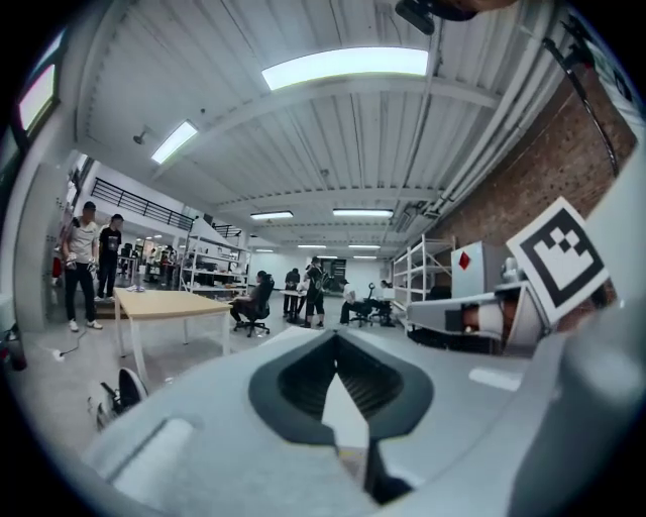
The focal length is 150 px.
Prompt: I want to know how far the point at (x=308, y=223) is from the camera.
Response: Estimated at 4.22m.

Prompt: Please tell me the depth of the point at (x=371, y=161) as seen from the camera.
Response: I'd say 1.83m.

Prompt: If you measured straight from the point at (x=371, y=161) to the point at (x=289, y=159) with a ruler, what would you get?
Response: Straight line: 1.15m.

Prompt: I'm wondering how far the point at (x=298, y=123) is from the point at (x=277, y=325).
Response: About 3.19m apart.

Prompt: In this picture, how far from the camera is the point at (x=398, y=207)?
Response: Maybe 2.95m.

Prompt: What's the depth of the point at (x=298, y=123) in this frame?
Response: 1.32m.

